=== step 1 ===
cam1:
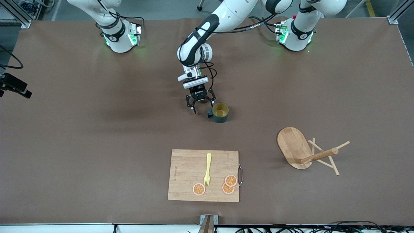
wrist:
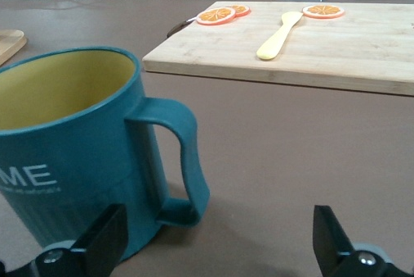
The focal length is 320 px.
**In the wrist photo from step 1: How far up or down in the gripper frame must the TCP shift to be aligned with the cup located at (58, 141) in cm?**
5 centimetres up.

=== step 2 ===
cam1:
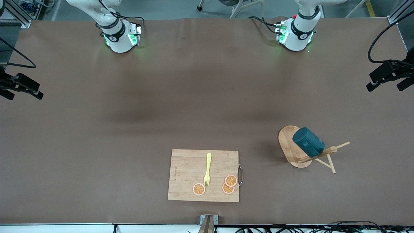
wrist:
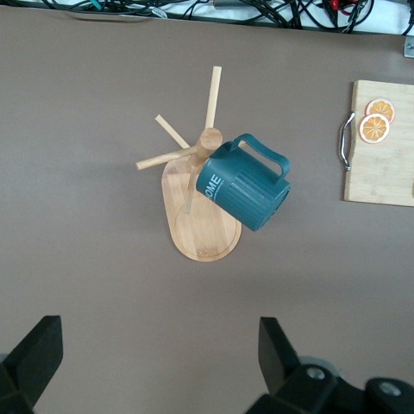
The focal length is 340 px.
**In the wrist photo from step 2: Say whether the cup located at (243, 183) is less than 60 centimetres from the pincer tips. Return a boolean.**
True

